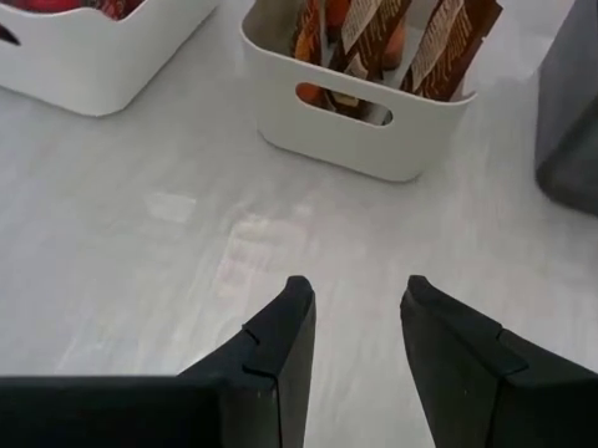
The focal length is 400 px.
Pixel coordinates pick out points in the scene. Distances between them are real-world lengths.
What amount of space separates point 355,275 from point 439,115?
10.4 centimetres

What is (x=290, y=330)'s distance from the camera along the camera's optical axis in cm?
7.4

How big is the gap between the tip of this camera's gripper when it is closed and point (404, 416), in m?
0.133

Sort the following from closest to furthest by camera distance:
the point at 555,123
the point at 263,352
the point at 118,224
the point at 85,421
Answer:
the point at 85,421 < the point at 263,352 < the point at 118,224 < the point at 555,123

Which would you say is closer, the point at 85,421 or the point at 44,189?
the point at 85,421

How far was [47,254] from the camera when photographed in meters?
0.241

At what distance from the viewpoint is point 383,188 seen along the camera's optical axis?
0.916ft

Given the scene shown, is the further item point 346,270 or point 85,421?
point 346,270

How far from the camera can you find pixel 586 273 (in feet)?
0.834

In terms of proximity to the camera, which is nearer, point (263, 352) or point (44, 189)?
point (263, 352)

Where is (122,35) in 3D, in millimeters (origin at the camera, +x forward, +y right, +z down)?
(265, -113, -122)

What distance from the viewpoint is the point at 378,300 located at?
23.8 centimetres

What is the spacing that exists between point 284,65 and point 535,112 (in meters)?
0.232

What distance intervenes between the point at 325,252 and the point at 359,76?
0.380 feet

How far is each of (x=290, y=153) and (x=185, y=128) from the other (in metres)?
0.079

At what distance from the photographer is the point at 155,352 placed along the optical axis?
0.217 meters

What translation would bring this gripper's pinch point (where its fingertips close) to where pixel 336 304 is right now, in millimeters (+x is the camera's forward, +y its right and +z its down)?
(127, 7, 27)

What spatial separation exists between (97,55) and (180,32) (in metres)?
0.081

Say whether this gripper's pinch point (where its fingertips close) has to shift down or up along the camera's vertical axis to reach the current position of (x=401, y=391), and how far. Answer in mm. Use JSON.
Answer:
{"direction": "down", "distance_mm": 70}

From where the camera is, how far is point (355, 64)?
25.9cm

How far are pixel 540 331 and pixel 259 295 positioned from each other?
16.9 centimetres

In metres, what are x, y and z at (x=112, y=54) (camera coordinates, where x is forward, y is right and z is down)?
(0.269, -0.122, -0.111)

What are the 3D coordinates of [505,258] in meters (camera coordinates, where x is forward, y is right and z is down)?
(0.257, 0.135, 0.022)

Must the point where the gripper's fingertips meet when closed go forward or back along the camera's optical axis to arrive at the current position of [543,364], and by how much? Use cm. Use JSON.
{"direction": "back", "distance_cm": 5.0}

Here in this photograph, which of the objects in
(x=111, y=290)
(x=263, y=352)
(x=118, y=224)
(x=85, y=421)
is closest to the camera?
(x=85, y=421)

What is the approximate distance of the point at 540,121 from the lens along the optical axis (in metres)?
0.313

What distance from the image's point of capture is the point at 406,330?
98 mm
